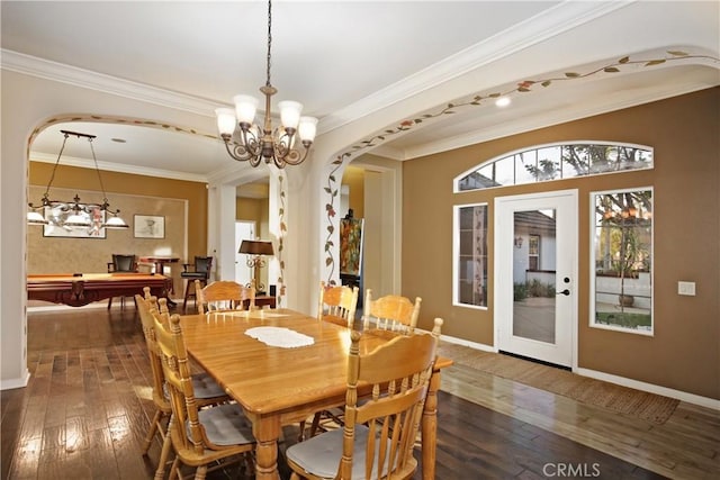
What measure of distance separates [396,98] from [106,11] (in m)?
2.30

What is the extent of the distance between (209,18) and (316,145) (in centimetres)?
227

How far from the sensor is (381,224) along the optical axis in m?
6.19

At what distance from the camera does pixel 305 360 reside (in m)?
1.81

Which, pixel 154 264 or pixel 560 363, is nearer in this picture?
pixel 560 363

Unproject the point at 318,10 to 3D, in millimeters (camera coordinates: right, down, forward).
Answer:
(-264, -1476, 2459)

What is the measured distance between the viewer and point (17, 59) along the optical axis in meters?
3.10

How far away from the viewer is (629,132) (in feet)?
12.0

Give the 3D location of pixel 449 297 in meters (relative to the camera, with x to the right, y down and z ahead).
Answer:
(1.24, 0.80, 5.32)

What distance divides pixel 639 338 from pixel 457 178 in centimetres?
275

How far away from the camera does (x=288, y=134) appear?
2512 millimetres

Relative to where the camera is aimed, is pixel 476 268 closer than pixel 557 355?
No

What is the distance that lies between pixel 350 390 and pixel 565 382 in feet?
10.9

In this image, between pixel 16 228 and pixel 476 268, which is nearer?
pixel 16 228

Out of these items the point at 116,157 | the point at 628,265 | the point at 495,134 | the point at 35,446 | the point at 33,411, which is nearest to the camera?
the point at 35,446

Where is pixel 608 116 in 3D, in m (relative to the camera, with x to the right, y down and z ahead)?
(2.47, -1.23, 3.81)

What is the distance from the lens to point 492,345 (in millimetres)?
4801

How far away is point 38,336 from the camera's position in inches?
203

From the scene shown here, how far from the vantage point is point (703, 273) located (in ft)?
10.6

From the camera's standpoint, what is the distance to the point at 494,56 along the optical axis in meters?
2.80

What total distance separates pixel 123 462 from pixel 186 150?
519 cm

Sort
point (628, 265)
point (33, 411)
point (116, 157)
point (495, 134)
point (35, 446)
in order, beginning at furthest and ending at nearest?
point (116, 157), point (495, 134), point (628, 265), point (33, 411), point (35, 446)

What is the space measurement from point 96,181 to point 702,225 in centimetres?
914
